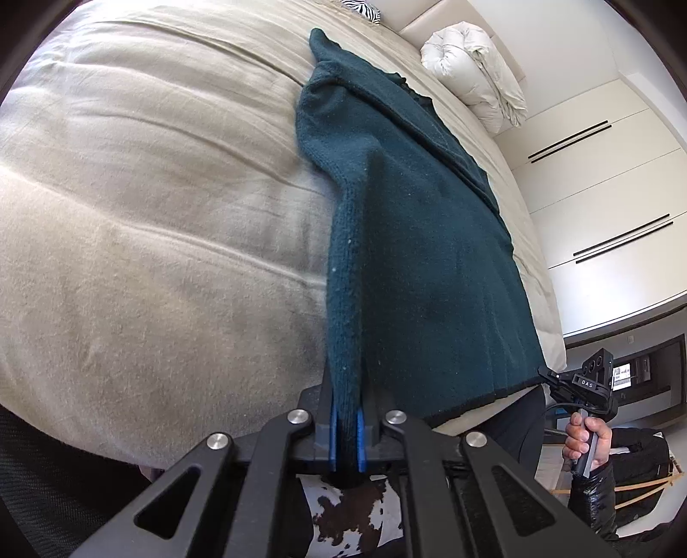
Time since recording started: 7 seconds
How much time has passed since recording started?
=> 7 seconds have passed since recording started.
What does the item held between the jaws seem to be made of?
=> It seems to be made of soft, fleecy fabric.
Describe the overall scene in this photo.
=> A wide-angle view shows a bedroom where a gripper at the bottom of the frame is pinching a piece of dark fabric spread over a bed. At the right, a person's hand holds a second gripper device near a corner of the fabric. White drawers or cabinets line the wall in the background.
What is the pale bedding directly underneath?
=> The dark teal cloth
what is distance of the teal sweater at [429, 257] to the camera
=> 8.1 inches
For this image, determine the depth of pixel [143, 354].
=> 2.8 inches
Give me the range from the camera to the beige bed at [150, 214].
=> 3.4 inches
